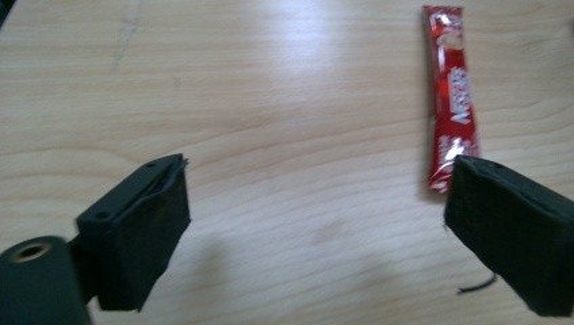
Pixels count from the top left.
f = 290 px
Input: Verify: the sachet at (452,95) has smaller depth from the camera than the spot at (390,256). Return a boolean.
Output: false
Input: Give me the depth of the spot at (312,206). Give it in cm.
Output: It's about 13.2 cm away.
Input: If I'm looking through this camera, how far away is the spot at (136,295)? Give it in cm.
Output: It's 6.7 cm away.
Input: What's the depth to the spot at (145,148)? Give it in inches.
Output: Roughly 5.7 in from the viewpoint.
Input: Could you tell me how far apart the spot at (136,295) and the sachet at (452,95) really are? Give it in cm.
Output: Best guess: 17.1 cm.
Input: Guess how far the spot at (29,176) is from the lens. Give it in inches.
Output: 5.2 in or so.
